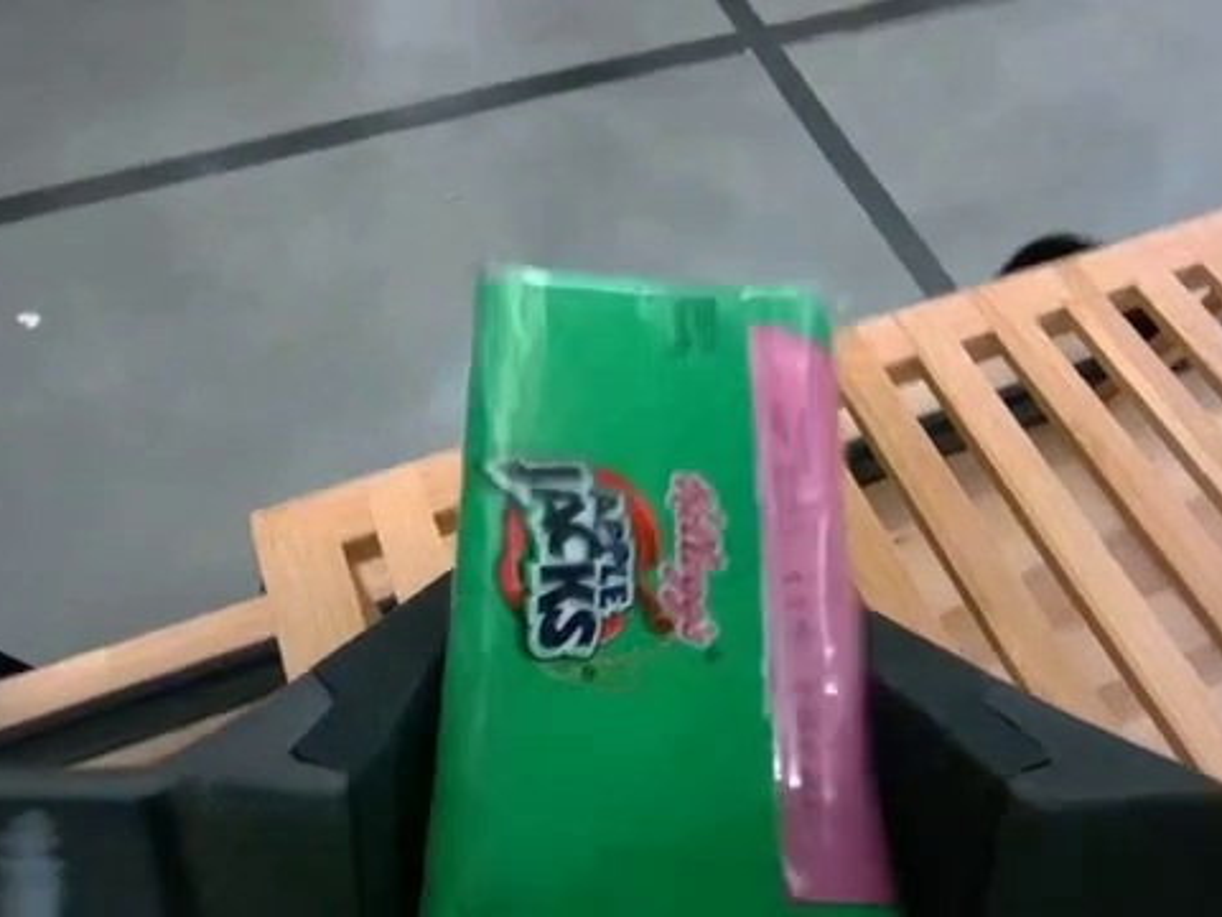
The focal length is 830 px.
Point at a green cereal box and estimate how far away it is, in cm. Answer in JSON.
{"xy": [658, 788], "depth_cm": 6.6}
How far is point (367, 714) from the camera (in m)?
0.065
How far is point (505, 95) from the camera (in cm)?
175.9
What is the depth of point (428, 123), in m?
1.708
